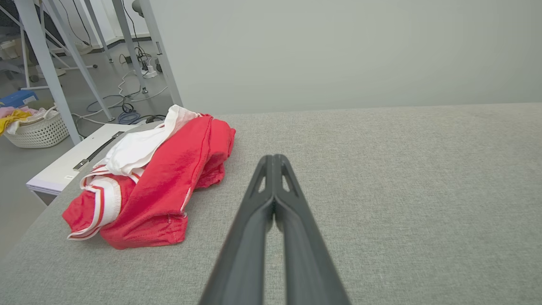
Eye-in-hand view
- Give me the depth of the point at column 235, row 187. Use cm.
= 30.0
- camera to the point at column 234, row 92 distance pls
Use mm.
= 693
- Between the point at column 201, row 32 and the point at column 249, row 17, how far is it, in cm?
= 13.2
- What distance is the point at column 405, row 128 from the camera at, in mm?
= 379
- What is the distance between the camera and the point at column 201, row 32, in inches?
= 23.1
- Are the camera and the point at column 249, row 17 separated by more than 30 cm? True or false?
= true
